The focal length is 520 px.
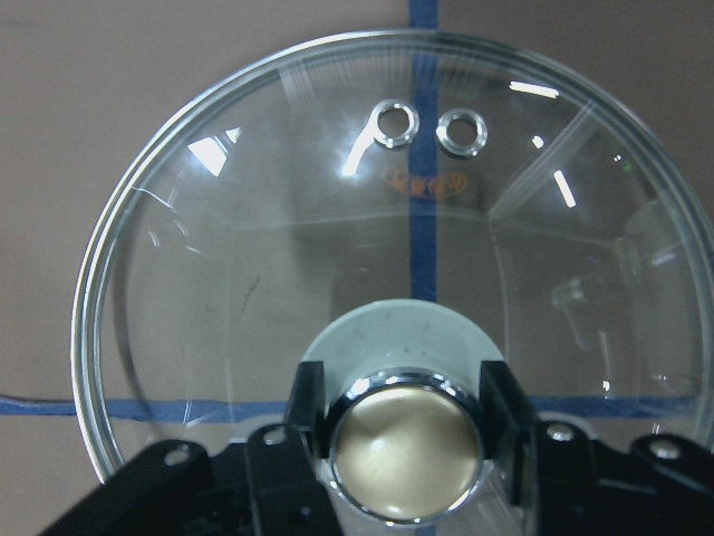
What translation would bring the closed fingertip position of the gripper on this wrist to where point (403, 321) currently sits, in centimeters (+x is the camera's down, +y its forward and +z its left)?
(-2.1, 0.8, 0.0)

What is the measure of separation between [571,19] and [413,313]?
11.5 centimetres

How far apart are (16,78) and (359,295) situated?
15.3 cm

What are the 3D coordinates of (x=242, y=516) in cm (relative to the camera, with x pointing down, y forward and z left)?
(4.8, 10.1, 2.4)

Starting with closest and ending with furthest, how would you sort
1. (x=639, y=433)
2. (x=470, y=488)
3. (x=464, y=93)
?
1. (x=470, y=488)
2. (x=464, y=93)
3. (x=639, y=433)

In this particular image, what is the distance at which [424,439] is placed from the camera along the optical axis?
0.467 feet

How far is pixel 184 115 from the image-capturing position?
0.19 meters

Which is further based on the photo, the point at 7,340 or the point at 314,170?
the point at 7,340

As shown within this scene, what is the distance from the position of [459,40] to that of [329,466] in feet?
0.48

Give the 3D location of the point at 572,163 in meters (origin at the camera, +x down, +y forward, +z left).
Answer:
(-0.038, 0.191, -0.076)

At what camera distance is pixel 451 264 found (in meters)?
0.20

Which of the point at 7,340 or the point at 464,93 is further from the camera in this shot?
the point at 7,340

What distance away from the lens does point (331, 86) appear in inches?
7.45

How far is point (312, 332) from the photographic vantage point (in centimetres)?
21.4

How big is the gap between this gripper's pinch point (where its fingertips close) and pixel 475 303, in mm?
62

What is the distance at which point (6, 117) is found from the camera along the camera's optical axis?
0.652 feet

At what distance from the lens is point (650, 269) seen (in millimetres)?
200

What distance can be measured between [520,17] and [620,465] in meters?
0.15

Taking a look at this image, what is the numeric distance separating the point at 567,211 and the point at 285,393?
0.14m

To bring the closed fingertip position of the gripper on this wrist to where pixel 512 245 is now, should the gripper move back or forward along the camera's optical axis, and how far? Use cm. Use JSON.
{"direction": "forward", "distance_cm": 4.1}

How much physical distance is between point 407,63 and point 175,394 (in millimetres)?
165

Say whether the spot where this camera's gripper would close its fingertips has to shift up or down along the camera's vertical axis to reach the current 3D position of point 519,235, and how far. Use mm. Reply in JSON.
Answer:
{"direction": "up", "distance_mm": 50}

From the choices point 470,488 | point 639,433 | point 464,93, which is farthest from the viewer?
point 639,433

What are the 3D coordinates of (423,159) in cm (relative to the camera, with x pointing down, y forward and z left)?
(-4.0, 19.4, -2.1)

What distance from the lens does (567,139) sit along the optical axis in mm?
190

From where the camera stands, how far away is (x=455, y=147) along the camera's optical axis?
192 mm

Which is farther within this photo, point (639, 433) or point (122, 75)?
point (639, 433)
